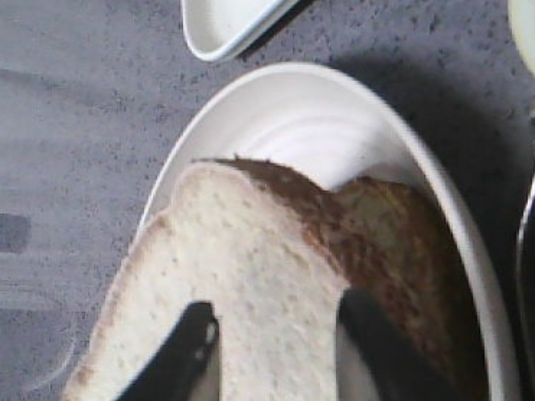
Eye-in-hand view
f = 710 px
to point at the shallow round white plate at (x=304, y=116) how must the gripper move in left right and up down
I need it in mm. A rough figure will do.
8 mm to the right, 1 mm up

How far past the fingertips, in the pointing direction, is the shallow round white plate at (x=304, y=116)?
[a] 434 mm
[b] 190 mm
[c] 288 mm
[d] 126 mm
d

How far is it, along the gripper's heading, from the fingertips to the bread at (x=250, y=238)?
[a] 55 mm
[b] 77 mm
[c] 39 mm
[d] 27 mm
a

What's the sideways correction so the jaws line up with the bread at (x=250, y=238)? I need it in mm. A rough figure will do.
8 mm to the left

